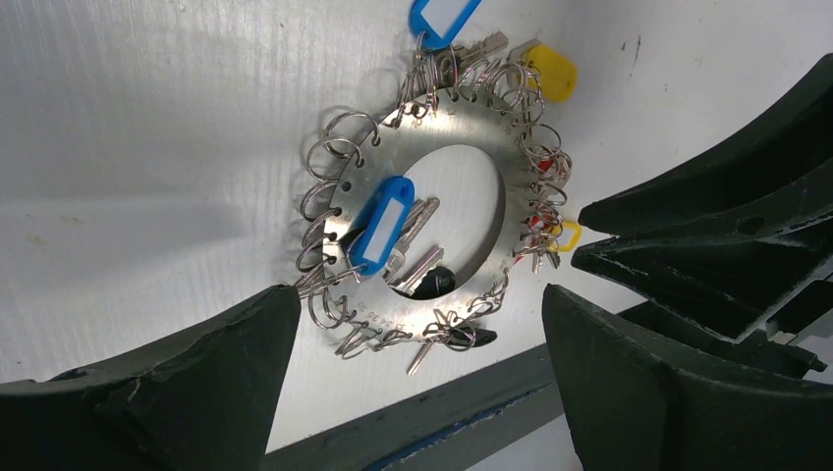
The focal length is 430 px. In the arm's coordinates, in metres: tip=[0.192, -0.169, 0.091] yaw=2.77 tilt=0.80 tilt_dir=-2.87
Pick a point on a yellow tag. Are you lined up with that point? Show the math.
Yellow tag: at (559, 73)
Where the gripper would land if lowered vertically: (331, 233)
Offset right in the picture: about 0.147 m
Offset up in the picture: about 0.064 m
Picture right, in the arm's axes = (cos(yaw), sin(yaw)) = (cos(2.77), sin(2.77)) = (-0.932, 0.363)
Picture up, in the arm's axes = (-sin(yaw), cos(yaw)) = (-0.363, -0.932)
Move = offset right * picture right + offset up * picture up = 0.147 * (-0.932, 0.363) + 0.064 * (-0.363, -0.932) = (-0.160, -0.006) m
New position = tip + move = (0.192, -0.169) + (-0.160, -0.006) = (0.032, -0.175) m
Length of the move = sqrt((-0.160)^2 + (-0.006)^2) = 0.160 m
Lined up (within 0.02 m)? 0.160 >= 0.02, so no
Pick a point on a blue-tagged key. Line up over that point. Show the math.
Blue-tagged key: at (389, 206)
Where the gripper would land if lowered vertically: (331, 233)
Offset right in the picture: about 0.026 m
Offset up in the picture: about 0.010 m
Picture right, in the arm's axes = (cos(yaw), sin(yaw)) = (cos(2.77), sin(2.77)) = (-0.932, 0.363)
Picture up, in the arm's axes = (-sin(yaw), cos(yaw)) = (-0.363, -0.932)
Move = offset right * picture right + offset up * picture up = 0.026 * (-0.932, 0.363) + 0.010 * (-0.363, -0.932) = (-0.028, 0.000) m
New position = tip + move = (0.192, -0.169) + (-0.028, 0.000) = (0.164, -0.169) m
Length of the move = sqrt((-0.028)^2 + 0.000^2) = 0.028 m
Lined up before the move (within 0.02 m)? 0.028 >= 0.02, so no
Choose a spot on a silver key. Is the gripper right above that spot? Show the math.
Silver key: at (406, 285)
Where the gripper would land if lowered vertically: (331, 233)
Offset right in the picture: about 0.043 m
Offset up in the picture: about -0.045 m
Picture right, in the arm's axes = (cos(yaw), sin(yaw)) = (cos(2.77), sin(2.77)) = (-0.932, 0.363)
Picture up, in the arm's axes = (-sin(yaw), cos(yaw)) = (-0.363, -0.932)
Move = offset right * picture right + offset up * picture up = 0.043 * (-0.932, 0.363) + (-0.045) * (-0.363, -0.932) = (-0.024, 0.058) m
New position = tip + move = (0.192, -0.169) + (-0.024, 0.058) = (0.168, -0.111) m
Length of the move = sqrt((-0.024)^2 + 0.058^2) = 0.063 m
Lined up (within 0.02 m)? 0.063 >= 0.02, so no
